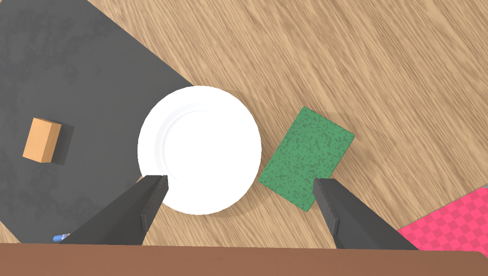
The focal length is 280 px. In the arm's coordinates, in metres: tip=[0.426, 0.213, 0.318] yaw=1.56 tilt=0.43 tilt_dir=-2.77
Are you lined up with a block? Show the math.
Block: pixel (41, 140)
Going straight down, the gripper lands at: (272, 162)
Gap right in the picture ≈ -0.333 m
Gap up in the picture ≈ 0.022 m
Picture right, in the arm's axes = (cos(yaw), sin(yaw)) = (cos(1.56), sin(1.56)) = (0.011, 1.000)
Picture up, in the arm's axes = (-sin(yaw), cos(yaw)) = (-1.000, 0.011)
Move = gap right × picture right + gap up × picture up = -0.333 × (0.011, 1.000) + 0.022 × (-1.000, 0.011) = (-0.026, -0.333) m
New position = tip + move = (0.426, 0.213) + (-0.026, -0.333) = (0.400, -0.120) m
Distance to move = √((-0.026)² + (-0.333)²) = 0.334 m
Lined up (within 0.02 m)? 0.334 ≥ 0.02, so no
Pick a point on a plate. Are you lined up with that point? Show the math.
Plate: pixel (201, 149)
Going straight down, the gripper lands at: (272, 162)
Gap right in the picture ≈ -0.097 m
Gap up in the picture ≈ 0.015 m
Picture right, in the arm's axes = (cos(yaw), sin(yaw)) = (cos(1.56), sin(1.56)) = (0.011, 1.000)
Picture up, in the arm's axes = (-sin(yaw), cos(yaw)) = (-1.000, 0.011)
Move = gap right × picture right + gap up × picture up = -0.097 × (0.011, 1.000) + 0.015 × (-1.000, 0.011) = (-0.016, -0.097) m
New position = tip + move = (0.426, 0.213) + (-0.016, -0.097) = (0.410, 0.116) m
Distance to move = √((-0.016)² + (-0.097)²) = 0.098 m
Lined up (within 0.02 m)? 0.098 ≥ 0.02, so no
